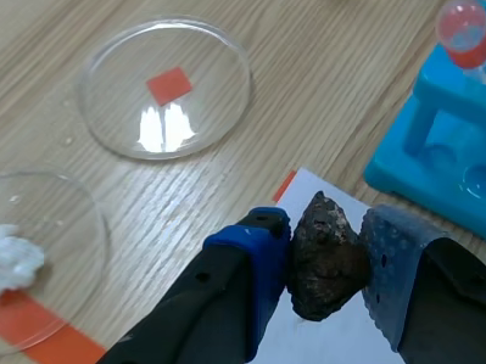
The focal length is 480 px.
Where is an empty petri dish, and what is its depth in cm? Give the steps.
Location: (165, 88)
Edge pixels: (88, 127), (242, 50)
Size in pixels = √((242 − 88)² + (127 − 50)²) = 172 px
True size ≈ 9.3 cm
Depth = focal length × true size / size in pixels = 480 × 9.3 / 172 = 26.0 cm
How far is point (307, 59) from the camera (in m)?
0.264
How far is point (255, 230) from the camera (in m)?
0.123
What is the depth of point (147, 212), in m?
0.226
